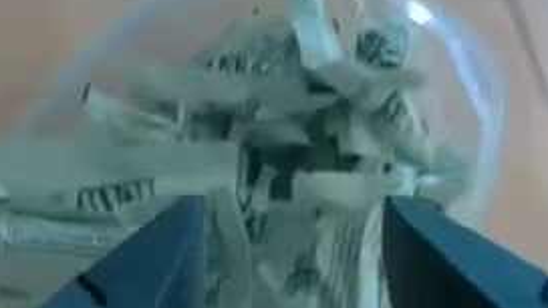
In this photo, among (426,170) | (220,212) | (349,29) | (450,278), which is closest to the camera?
(450,278)

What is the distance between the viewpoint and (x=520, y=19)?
0.904 feet

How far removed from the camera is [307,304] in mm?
126

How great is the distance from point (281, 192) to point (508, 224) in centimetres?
11.2

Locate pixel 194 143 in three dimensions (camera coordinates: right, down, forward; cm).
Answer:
(-1.6, -0.2, 13.1)

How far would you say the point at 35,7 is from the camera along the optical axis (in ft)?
0.689

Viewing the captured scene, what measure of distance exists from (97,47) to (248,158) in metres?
0.094

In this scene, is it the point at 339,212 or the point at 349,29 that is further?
the point at 349,29

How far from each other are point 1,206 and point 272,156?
5.6 cm

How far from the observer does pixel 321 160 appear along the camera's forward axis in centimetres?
14.5

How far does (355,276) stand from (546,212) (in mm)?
122

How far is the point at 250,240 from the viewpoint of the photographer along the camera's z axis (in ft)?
0.421

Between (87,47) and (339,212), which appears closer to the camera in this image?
(339,212)

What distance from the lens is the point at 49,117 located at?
190mm

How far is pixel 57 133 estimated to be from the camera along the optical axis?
0.617 ft

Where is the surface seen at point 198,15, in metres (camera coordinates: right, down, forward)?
(-0.026, -0.048, 0.226)

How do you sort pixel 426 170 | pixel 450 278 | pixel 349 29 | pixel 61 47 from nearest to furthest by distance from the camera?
1. pixel 450 278
2. pixel 426 170
3. pixel 349 29
4. pixel 61 47

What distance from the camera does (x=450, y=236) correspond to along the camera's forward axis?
9.2cm

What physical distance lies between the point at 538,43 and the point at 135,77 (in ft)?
0.610

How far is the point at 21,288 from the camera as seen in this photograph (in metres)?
0.112

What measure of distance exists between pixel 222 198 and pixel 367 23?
71mm

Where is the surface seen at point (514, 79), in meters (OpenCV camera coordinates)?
(0.092, -0.029, 0.255)
